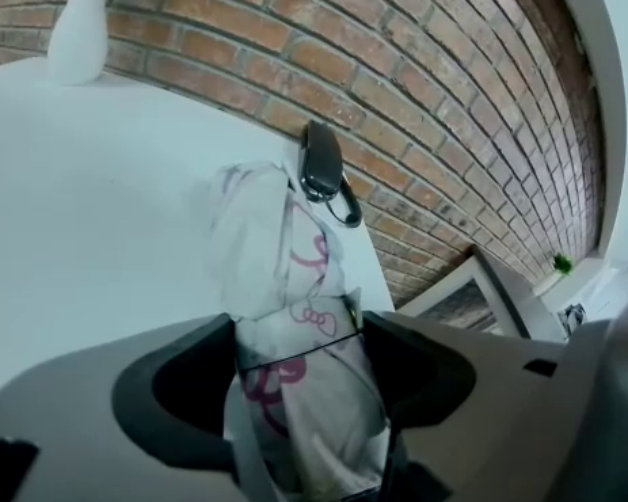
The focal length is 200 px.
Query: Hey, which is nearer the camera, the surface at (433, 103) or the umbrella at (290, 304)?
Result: The umbrella at (290, 304).
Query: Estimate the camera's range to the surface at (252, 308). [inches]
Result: 4.0in.
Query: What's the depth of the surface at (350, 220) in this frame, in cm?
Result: 24.0cm.
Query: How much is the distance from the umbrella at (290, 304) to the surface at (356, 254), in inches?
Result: 5.3in.
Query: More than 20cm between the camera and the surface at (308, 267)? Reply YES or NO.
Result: NO.
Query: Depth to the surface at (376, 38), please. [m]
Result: 0.220m.
